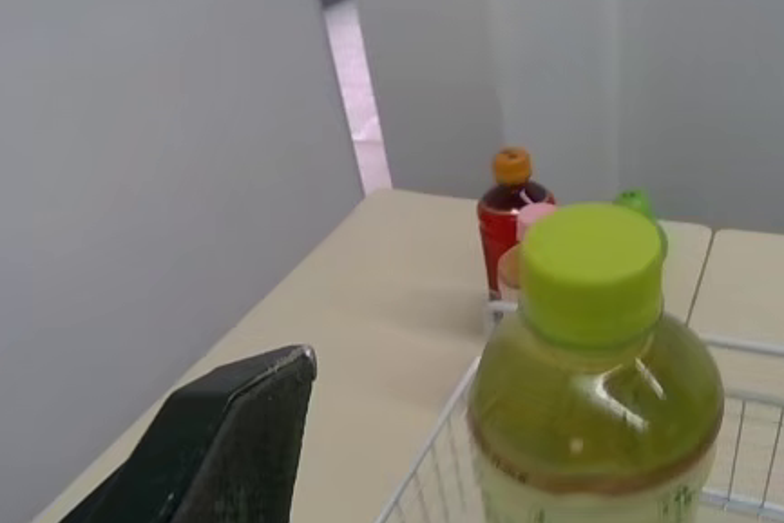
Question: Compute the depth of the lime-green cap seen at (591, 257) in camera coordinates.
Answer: Approx. 132 mm.

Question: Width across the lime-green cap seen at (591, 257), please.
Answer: Approx. 26 mm.

